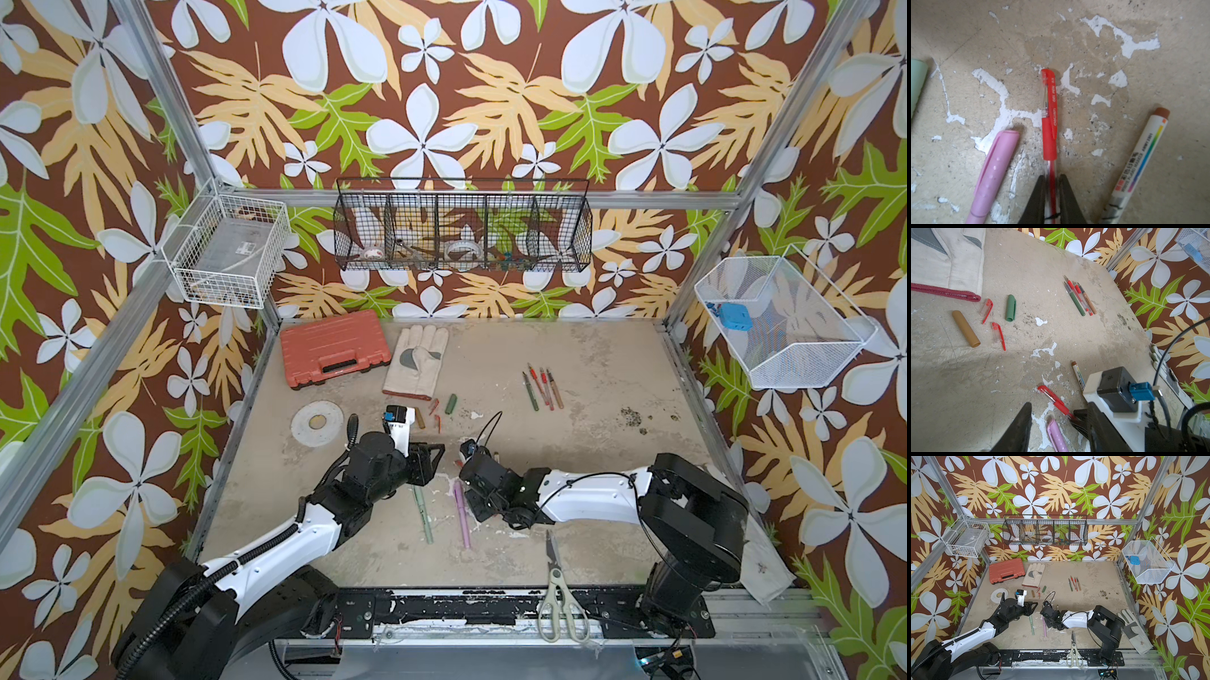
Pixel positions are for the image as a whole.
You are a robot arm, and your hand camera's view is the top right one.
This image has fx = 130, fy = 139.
**Question:** Estimate the real-world distance between the point at (977, 39) and the capped red pen at (1049, 140). Measure in inches. Roughly is fine. Just the number.
**Answer:** 4

**Question:** depth of the point at (916, 79)
Measure in inches. Roughly is fine. Just the number.
**Answer:** 3

**Question:** Give me the range from the camera to the point at (1049, 76). Measure in inches. Roughly is fine. Just the number.
**Answer:** 4

**Question:** Checking: how far is the capped red pen at (1049, 140) from my camera right now? Measure in inches. Roughly is fine. Just the number.
**Answer:** 4

